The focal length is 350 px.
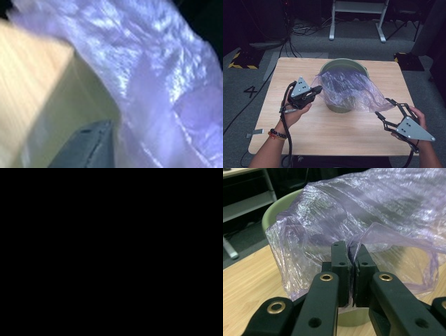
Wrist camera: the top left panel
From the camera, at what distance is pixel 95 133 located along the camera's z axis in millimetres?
93

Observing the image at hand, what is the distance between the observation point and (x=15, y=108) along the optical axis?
480 mm

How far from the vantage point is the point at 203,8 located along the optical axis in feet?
5.435

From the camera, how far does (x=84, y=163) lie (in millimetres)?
77

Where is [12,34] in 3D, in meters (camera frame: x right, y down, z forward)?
(-0.168, -0.085, 0.651)

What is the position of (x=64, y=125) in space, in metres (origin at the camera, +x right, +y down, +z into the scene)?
(-0.034, 0.032, 0.267)

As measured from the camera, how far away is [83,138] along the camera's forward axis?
9.1 centimetres

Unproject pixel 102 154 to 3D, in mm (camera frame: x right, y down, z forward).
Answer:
(-2, 18, 87)

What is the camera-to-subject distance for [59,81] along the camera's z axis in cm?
29.5

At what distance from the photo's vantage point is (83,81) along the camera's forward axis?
0.857ft

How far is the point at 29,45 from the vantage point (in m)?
0.652

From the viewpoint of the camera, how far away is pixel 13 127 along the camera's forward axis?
0.447 m
